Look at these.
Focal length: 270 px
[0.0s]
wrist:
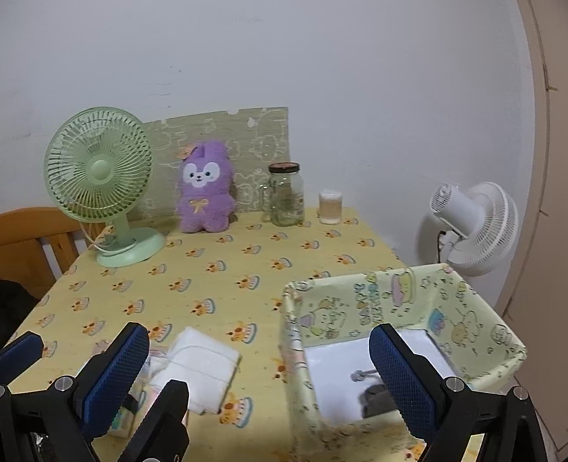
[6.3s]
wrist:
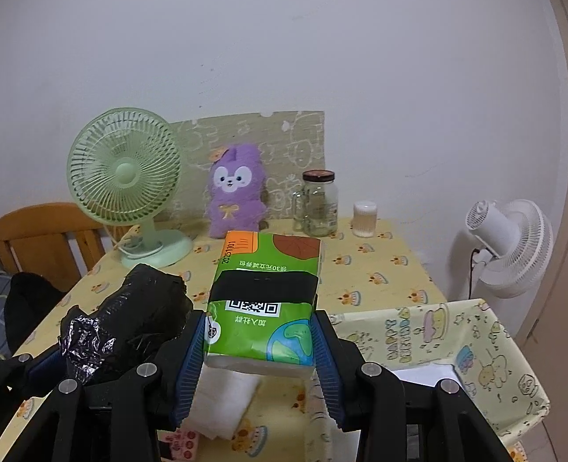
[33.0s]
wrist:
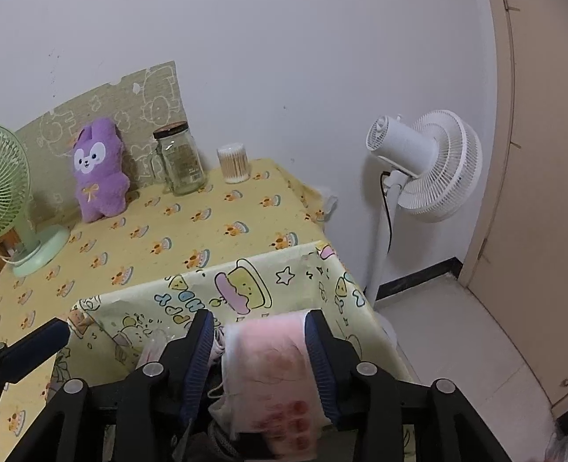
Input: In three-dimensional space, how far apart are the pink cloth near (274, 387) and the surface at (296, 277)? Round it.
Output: That's roughly 8 cm.
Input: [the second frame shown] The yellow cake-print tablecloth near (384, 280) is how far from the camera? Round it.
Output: The yellow cake-print tablecloth near (384, 280) sits about 44 cm away.
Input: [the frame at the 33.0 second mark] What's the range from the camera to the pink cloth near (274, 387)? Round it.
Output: 14 cm from the camera.
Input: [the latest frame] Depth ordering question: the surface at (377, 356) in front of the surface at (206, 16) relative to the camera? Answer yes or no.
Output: Yes.
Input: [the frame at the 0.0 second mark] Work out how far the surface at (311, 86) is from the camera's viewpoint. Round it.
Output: 63 cm or so.
